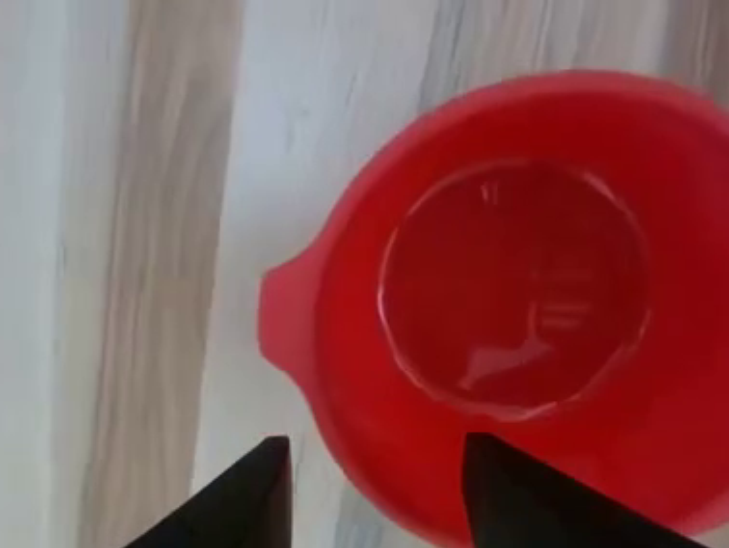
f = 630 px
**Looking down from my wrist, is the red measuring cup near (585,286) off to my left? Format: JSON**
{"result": false}

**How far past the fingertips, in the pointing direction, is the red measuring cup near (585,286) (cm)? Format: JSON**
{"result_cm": 5.3}

